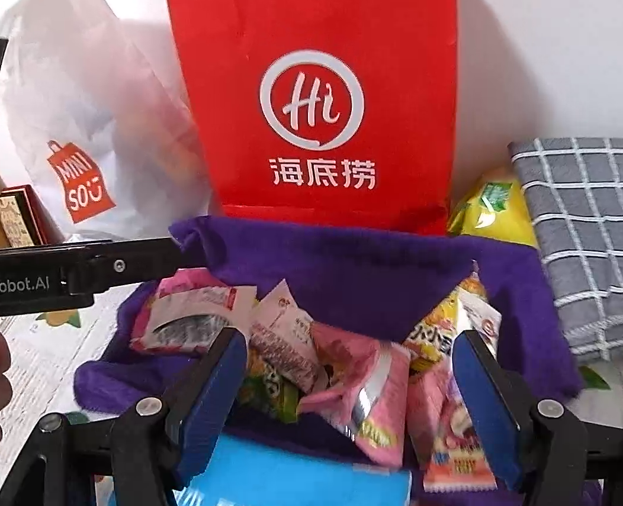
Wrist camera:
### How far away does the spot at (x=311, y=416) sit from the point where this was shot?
around 233 mm

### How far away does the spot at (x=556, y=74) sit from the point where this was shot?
around 281 mm

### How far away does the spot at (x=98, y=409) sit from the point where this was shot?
around 248 mm

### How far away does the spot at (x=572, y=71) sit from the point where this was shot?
around 272 mm

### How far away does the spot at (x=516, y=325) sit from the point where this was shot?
around 251 mm

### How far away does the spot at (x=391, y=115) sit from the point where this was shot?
around 256 mm

